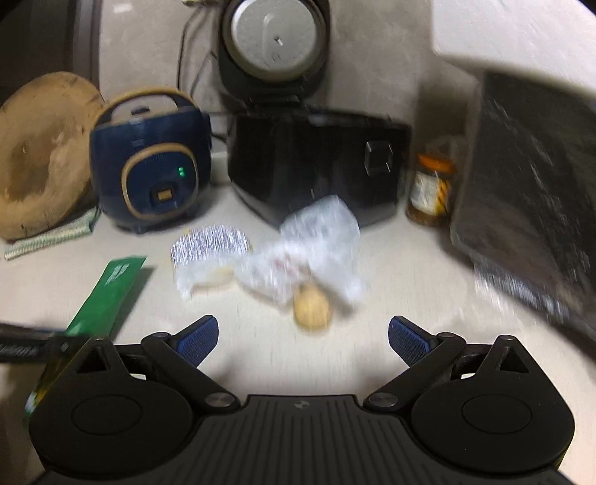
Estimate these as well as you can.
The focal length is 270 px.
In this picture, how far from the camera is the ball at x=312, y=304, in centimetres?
Maybe 24.9 centimetres.
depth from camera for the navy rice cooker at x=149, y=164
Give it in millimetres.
That's 329 millimetres.
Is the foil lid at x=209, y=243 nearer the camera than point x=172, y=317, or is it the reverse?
The closer one is point x=172, y=317.
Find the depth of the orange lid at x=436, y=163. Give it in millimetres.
401 millimetres from the camera.
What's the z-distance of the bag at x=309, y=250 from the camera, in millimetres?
Around 305 millimetres.
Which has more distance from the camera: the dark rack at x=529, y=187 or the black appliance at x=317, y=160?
The black appliance, it's more distant.
